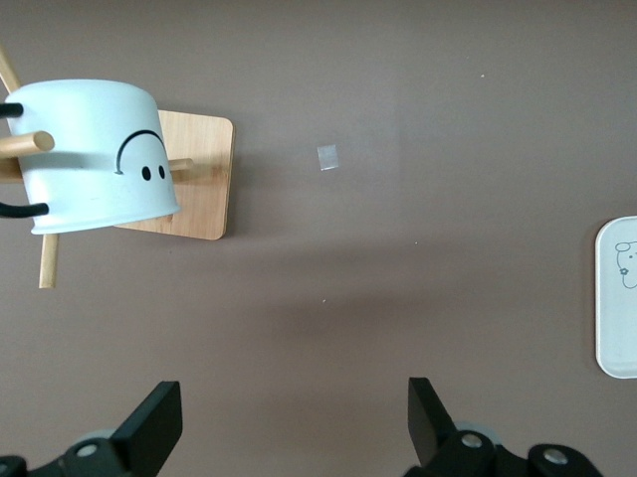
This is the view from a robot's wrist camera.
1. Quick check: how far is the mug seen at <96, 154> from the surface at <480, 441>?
Around 9.6 inches.
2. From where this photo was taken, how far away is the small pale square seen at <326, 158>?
Around 19.9 inches.
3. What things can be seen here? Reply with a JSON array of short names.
["cup with a face on it", "wooden rack with pegs", "small pale square", "white tray-like object with a drawing", "black gripper fingers", "grey-brown surface"]
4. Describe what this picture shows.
A pale cup with a simple face hangs on a wooden rack over a grey-brown surface, with a white tray-like object at the right edge and two black gripper fingers at the bottom.
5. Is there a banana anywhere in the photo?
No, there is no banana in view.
